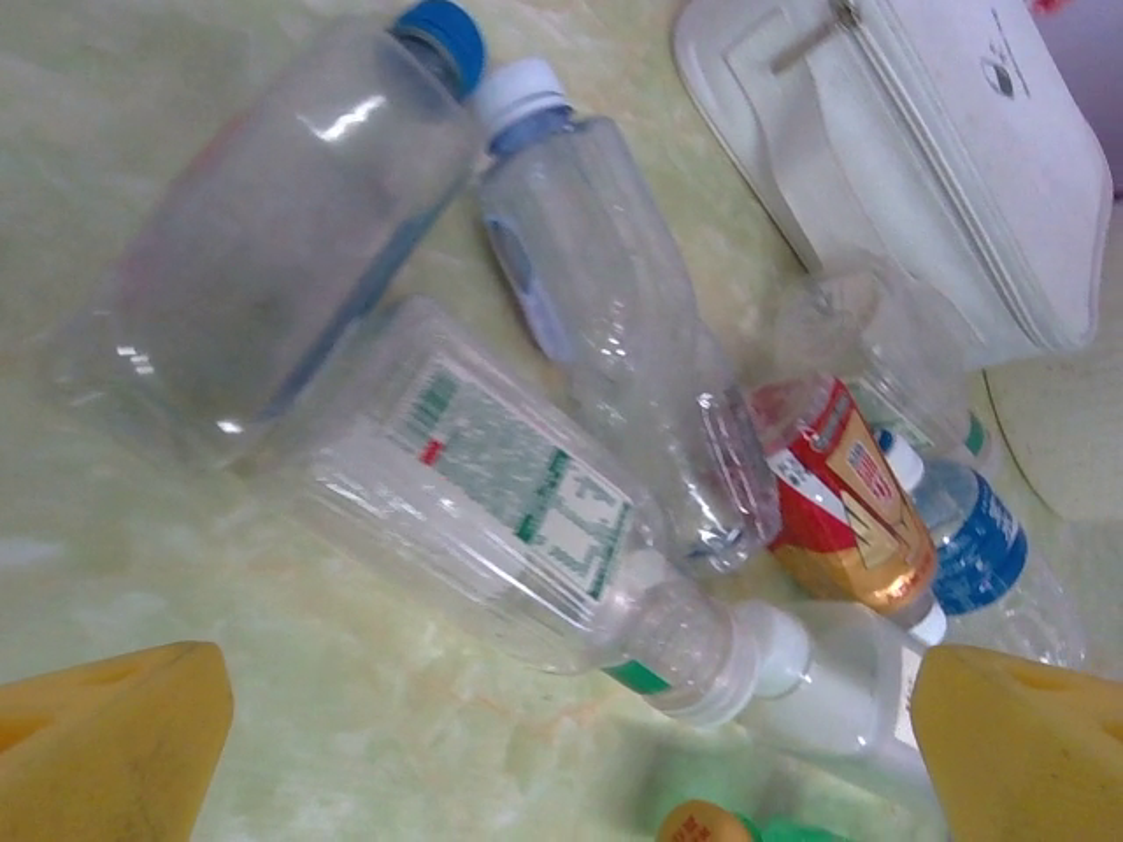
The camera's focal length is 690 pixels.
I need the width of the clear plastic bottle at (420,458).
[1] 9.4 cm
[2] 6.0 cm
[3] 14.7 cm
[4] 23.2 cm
[2]
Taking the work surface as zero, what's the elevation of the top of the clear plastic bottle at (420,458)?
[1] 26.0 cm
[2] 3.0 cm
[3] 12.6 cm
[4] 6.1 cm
[4]
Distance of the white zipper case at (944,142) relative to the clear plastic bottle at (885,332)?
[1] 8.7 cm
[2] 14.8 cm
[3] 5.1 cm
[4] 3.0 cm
[1]
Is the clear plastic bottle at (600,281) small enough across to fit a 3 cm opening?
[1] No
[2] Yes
[1]
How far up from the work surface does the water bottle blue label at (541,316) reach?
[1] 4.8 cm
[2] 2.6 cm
[2]
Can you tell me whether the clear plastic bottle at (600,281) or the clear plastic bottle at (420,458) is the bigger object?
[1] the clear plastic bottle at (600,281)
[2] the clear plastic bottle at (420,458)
[1]
